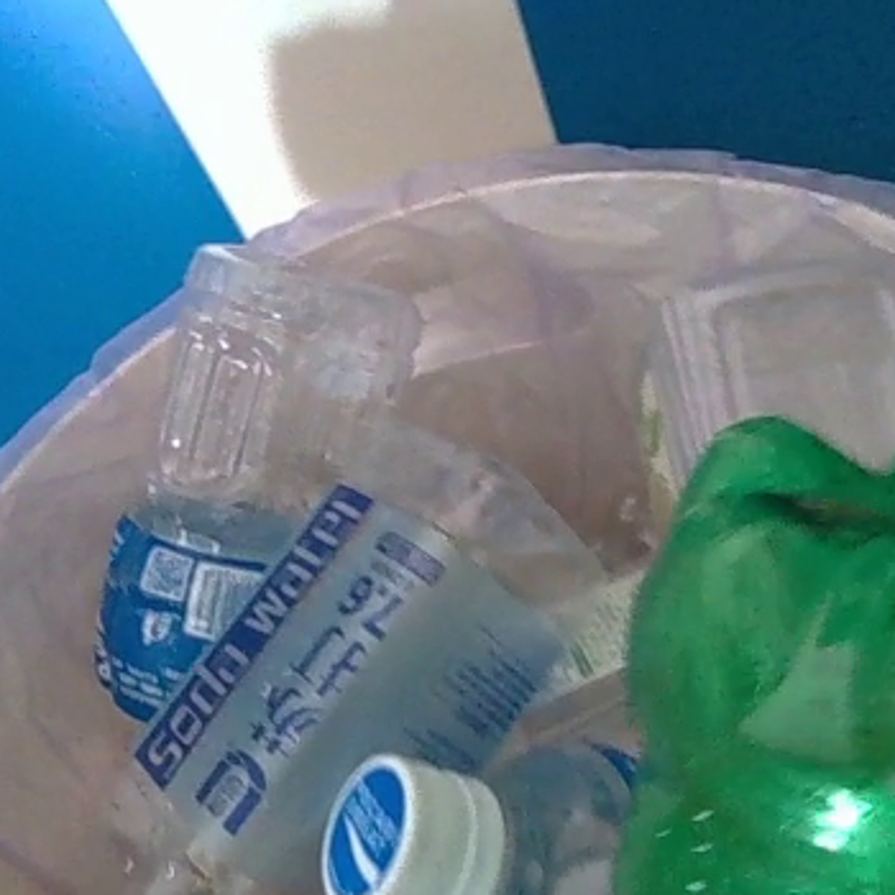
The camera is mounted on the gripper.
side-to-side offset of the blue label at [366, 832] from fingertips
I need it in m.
left: 0.012 m
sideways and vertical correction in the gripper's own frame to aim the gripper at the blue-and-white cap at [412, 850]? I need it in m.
left: 0.004 m, then down: 0.067 m
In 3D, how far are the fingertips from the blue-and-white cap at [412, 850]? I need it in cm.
roughly 8.9 cm
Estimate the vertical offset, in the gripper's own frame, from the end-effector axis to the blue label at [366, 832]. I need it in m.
down: 0.069 m
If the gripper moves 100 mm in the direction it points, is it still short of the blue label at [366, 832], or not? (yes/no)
no
